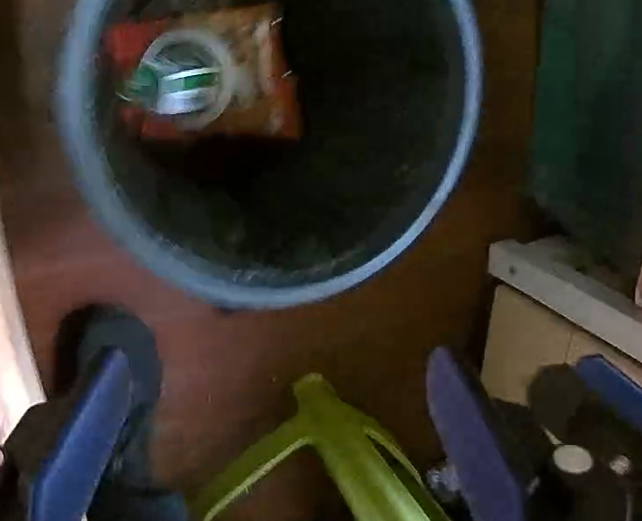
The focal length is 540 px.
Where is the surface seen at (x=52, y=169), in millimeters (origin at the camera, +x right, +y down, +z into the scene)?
(-290, -96, 527)

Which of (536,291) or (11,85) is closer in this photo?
(11,85)

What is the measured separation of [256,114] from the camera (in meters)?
0.505

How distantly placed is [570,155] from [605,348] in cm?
28.7

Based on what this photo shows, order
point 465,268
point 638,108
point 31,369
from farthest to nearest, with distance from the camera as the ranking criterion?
1. point 465,268
2. point 638,108
3. point 31,369

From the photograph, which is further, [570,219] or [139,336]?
[570,219]

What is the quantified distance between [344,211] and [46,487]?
369mm

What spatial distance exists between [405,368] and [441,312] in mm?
111

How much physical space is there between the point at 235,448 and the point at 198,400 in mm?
120

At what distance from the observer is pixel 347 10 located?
16.67 inches

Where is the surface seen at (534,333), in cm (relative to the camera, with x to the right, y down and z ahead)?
(33.6, 11.8, 79.7)

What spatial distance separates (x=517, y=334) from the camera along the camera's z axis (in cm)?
83.8

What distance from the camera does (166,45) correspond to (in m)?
0.485

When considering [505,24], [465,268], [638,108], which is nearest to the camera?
[638,108]

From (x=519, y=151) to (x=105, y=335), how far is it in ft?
2.196

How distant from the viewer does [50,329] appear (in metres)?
0.592

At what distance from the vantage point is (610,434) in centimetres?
13.1

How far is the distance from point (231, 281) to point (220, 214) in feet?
0.423

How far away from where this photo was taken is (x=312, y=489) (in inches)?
34.80

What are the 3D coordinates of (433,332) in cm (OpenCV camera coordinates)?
(18.7, 12.1, 88.1)

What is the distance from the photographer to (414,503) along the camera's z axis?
623 millimetres

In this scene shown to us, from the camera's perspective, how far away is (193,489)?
0.788 m
